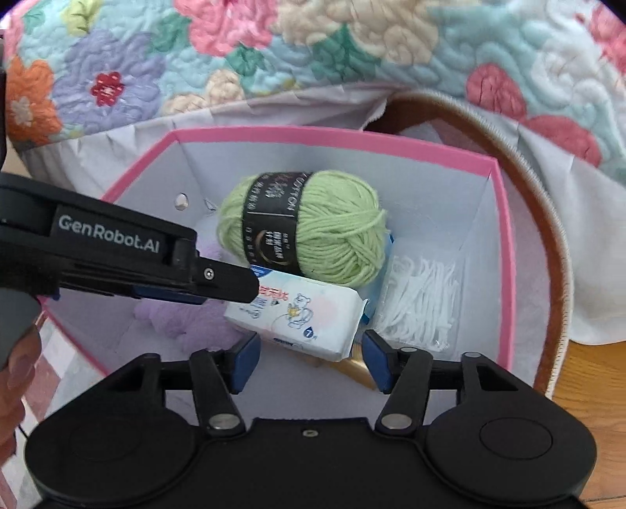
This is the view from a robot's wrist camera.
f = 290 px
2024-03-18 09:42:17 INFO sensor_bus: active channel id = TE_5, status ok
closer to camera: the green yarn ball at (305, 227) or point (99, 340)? the green yarn ball at (305, 227)
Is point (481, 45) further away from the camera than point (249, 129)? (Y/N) N
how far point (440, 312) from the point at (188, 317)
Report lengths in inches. roughly 7.4 inches
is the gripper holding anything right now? it doesn't clearly look like it's holding anything, its jaws are open near the white packet.
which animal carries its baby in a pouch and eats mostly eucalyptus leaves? a koala
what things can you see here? green yarn, a white packet, white cotton swabs, something purple and fluffy, a pink-trimmed bin, a floral quilt
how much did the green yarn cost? i can't tell what the yarn cost from a photo.
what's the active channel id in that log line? the active channel id is TE_5.
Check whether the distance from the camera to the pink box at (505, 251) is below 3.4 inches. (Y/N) N
